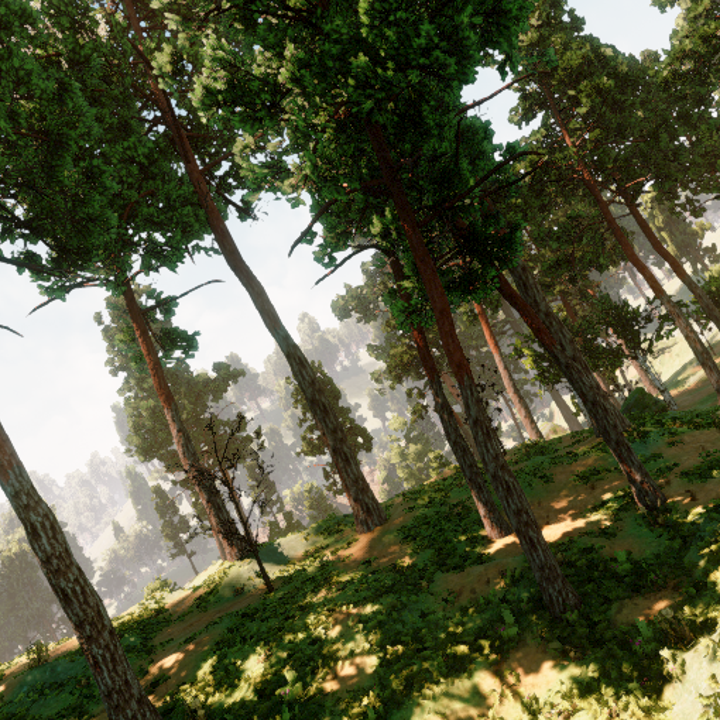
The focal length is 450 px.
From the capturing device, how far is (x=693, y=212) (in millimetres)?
39021

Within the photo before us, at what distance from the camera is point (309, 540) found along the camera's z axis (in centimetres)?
2336

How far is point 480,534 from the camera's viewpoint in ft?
55.5

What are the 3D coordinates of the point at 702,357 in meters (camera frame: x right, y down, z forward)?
(24.56, -0.20, 30.71)

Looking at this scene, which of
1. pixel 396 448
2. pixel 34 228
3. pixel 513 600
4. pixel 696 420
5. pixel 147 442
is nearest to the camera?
pixel 513 600

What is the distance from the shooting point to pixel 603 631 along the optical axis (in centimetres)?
988

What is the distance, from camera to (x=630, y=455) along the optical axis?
545 inches

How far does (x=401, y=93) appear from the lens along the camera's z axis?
12.4 metres

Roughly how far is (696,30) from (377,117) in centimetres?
3544

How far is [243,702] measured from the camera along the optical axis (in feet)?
40.6

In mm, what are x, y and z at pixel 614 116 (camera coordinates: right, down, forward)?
(20000, -19110, 32873)

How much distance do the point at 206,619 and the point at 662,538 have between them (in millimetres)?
15996

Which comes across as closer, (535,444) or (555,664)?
(555,664)

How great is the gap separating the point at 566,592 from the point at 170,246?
1936 cm

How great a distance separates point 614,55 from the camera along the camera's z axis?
2980 centimetres

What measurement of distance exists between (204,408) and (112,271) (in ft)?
139

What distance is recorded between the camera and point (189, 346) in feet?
87.5

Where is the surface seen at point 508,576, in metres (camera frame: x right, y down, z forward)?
(4.17, 5.95, 12.65)

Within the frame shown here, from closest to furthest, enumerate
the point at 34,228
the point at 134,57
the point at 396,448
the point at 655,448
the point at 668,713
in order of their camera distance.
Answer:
the point at 668,713, the point at 34,228, the point at 655,448, the point at 134,57, the point at 396,448

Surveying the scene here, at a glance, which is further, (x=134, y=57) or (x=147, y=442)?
(x=147, y=442)

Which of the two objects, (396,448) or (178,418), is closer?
(178,418)

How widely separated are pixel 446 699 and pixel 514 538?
6792mm

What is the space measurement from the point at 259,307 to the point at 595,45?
109 ft
